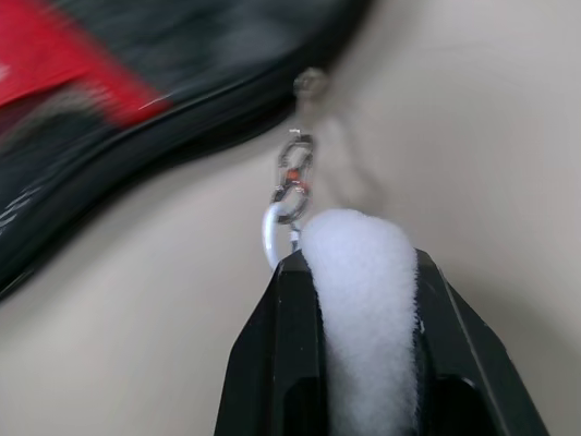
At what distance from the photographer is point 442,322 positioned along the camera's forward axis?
0.065m

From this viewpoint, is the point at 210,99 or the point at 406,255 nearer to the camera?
the point at 406,255

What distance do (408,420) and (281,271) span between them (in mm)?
31

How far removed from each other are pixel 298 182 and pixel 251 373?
5.3 cm

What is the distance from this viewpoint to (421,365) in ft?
0.202

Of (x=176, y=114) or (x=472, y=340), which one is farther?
(x=176, y=114)

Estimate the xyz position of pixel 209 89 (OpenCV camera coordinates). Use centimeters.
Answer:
(-2.1, -3.4, 11.4)

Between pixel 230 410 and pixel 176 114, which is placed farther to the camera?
pixel 176 114

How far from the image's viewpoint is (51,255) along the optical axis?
130 millimetres

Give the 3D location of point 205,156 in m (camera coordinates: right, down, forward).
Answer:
(-0.025, -0.018, 0.126)

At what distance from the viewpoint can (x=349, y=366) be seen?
6.4 centimetres

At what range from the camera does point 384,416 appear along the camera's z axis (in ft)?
0.204

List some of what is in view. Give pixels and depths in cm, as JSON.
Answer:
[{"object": "white fluffy tuft", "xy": [361, 307], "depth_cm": 6.7}]

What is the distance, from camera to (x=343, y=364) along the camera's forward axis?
0.064 metres

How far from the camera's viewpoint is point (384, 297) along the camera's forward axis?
0.068m

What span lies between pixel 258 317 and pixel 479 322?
35 mm

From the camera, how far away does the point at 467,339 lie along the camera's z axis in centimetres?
6.2
